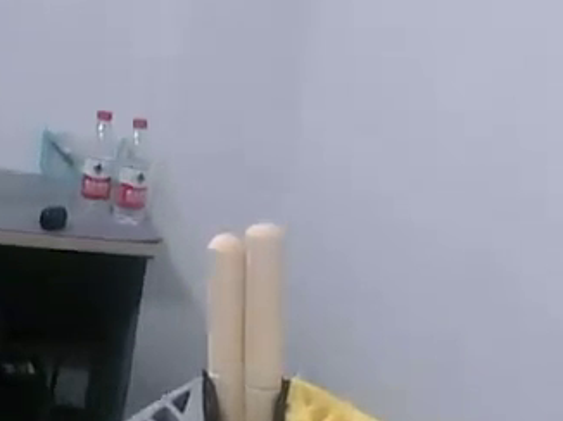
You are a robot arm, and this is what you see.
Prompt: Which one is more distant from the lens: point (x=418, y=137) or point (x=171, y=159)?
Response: point (x=171, y=159)

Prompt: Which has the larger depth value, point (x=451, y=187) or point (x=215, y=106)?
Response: point (x=215, y=106)

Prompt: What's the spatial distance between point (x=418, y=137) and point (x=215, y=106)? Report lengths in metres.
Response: 0.686

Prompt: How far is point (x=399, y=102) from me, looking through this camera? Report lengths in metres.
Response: 1.211

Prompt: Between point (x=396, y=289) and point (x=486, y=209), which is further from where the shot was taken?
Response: point (x=396, y=289)

